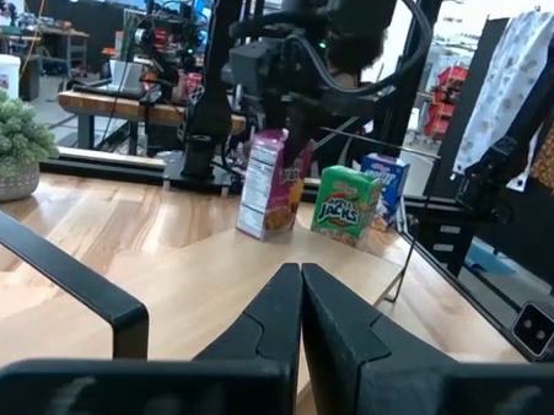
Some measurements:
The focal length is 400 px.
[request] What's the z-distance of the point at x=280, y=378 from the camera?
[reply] 1.4 inches.
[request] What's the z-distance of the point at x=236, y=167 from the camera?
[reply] 32.4 inches.
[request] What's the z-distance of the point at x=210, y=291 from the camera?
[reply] 14.5 inches.
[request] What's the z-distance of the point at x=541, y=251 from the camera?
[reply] 106.7 inches.
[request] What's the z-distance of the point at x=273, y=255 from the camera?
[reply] 17.9 inches.
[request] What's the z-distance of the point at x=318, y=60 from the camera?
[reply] 15.7 inches.
